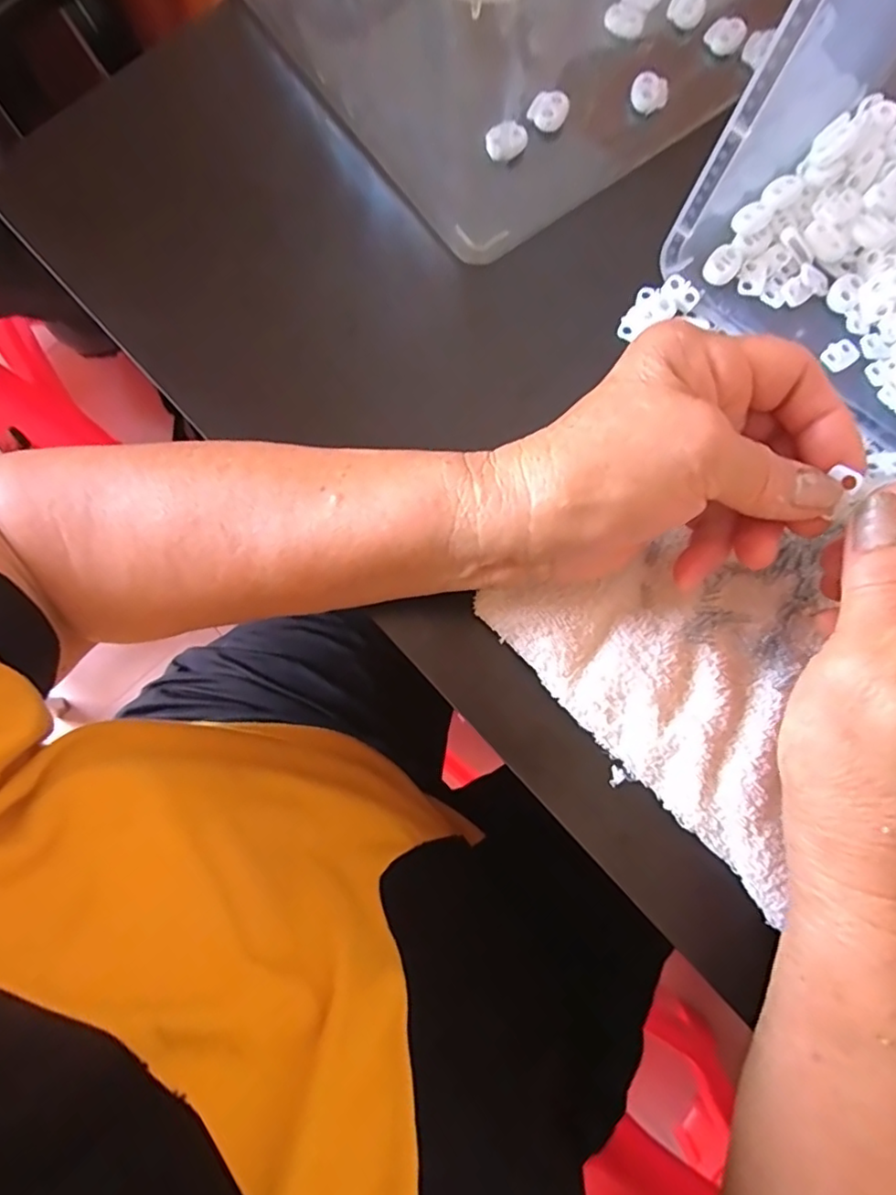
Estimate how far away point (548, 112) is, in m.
0.316
